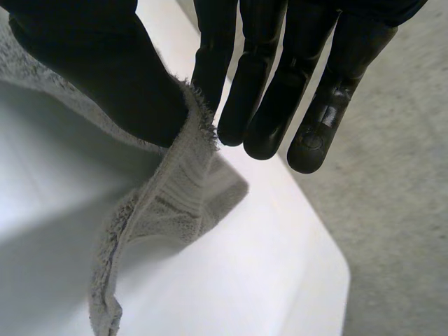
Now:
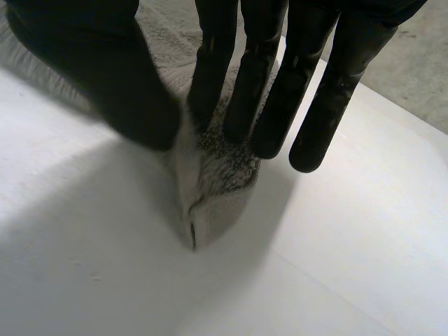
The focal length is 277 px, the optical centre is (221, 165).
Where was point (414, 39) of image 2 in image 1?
[343, 175]
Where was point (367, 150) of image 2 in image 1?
[238, 260]
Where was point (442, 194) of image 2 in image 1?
[271, 306]
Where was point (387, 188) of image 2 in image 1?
[226, 294]
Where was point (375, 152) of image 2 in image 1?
[242, 264]
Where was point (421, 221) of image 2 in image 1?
[232, 323]
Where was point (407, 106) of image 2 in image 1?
[323, 219]
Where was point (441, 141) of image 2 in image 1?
[327, 257]
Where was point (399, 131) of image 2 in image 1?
[286, 245]
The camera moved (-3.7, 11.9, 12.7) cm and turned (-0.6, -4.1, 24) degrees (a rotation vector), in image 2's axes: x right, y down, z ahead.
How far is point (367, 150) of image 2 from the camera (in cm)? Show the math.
Same point in image 1: (238, 260)
Lens distortion: small
Corrected for the turn = (238, 260) rotated by (0.6, 4.1, -24) degrees = (294, 239)
Disparity in y = 239 − 150 = 89 px
Pixels from centre = 239 − 165 = 74 px
Depth = (focal length × move down − pixels from centre × move ahead) / disparity = (277 × 11.9 − 74 × 12.7) / 89 = (3296.3 − 939.8) / 89 = 2356.5 / 89 = 26.5 cm
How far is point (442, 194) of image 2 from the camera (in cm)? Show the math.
Same point in image 1: (271, 306)
Lens distortion: small
Corrected for the turn = (271, 306) rotated by (0.6, 4.1, -24) degrees = (345, 268)
Disparity in x = 345 − 442 = -97 px
Pixels from centre = 345 − 221 = 124 px
Depth = (focal length × move right − pixels from centre × move ahead) / disparity = (277 × (-3.7) − 124 × 12.7) / (-97) = (-1024.9 − 1574.8) / (-97) = -2599.7 / (-97) = 26.8 cm
